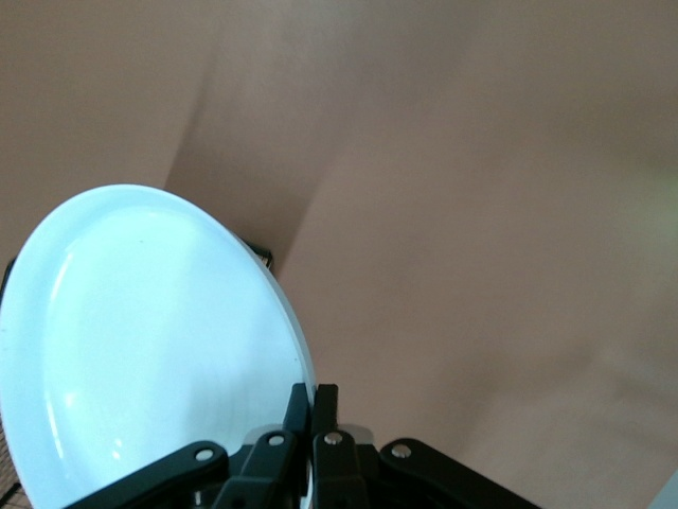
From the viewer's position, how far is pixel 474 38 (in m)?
0.467

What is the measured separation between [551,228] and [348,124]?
29.8 centimetres

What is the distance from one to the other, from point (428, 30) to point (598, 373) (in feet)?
1.749

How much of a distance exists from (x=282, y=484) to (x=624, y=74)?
0.588 metres

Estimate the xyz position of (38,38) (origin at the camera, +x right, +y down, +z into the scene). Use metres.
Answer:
(-0.336, -0.241, 0.451)

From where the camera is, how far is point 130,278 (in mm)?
184

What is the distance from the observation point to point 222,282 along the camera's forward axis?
0.170 m

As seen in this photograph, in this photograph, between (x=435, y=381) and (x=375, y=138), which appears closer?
(x=375, y=138)

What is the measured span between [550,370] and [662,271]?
0.668 feet

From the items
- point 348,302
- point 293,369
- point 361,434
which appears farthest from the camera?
point 348,302

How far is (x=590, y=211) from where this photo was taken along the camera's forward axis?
0.532m

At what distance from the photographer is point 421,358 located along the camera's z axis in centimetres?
58.7

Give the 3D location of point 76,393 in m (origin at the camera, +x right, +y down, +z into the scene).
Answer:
(-0.128, 0.067, 0.196)

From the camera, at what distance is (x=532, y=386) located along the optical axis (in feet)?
1.986

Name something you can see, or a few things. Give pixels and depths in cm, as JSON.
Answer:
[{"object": "pale-blue plate", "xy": [148, 339], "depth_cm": 18.5}]

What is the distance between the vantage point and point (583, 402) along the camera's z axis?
616mm

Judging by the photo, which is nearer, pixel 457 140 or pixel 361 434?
pixel 361 434

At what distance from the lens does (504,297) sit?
0.563 m
